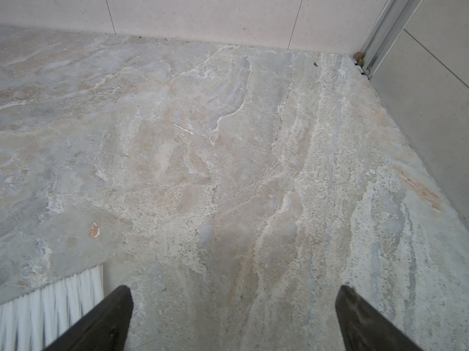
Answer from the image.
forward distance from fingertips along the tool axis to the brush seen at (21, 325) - 0.018 m.
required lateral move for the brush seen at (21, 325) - Left.
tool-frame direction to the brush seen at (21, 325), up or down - Down.
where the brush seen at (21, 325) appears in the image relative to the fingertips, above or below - Below.
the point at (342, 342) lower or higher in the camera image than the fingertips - Lower.
